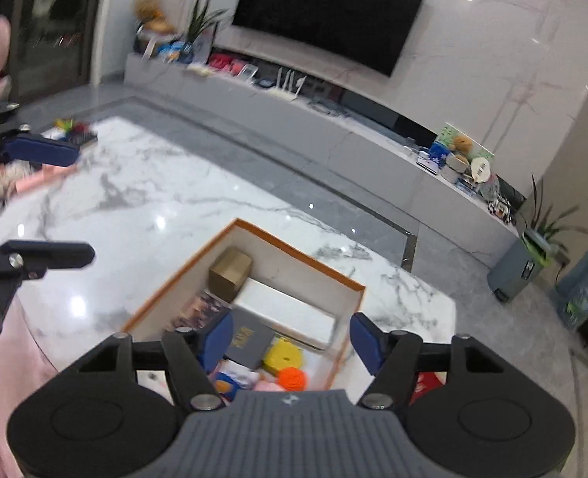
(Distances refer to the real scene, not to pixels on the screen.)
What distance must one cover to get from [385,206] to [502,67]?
1142 millimetres

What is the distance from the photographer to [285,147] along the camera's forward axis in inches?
68.91

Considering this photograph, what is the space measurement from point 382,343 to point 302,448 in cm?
5.5

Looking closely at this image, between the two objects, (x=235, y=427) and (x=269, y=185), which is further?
(x=269, y=185)

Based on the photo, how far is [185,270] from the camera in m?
0.342

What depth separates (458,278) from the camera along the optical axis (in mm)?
1330

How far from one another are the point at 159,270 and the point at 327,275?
10.06 inches

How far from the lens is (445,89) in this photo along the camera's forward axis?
136.4cm

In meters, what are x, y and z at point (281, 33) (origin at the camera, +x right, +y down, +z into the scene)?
(-0.080, -1.252, 1.464)

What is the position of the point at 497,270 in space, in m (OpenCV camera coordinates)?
(1.143, 0.166, 1.354)

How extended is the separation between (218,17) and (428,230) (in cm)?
207.8

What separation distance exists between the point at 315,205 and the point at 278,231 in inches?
32.79

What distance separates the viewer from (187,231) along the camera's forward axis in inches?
19.68

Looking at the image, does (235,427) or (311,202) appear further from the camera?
(311,202)

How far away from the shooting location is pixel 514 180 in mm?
1472

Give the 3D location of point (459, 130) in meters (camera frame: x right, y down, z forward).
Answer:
(0.992, -0.662, 1.469)

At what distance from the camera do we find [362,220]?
141.5 centimetres

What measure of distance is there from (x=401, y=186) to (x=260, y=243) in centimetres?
136.6

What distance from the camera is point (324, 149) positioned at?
5.399ft

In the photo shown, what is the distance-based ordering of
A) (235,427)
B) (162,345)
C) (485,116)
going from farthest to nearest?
1. (485,116)
2. (162,345)
3. (235,427)

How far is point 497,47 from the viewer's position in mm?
1073

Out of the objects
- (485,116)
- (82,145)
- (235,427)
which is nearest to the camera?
(235,427)

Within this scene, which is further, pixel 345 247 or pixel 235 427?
pixel 345 247
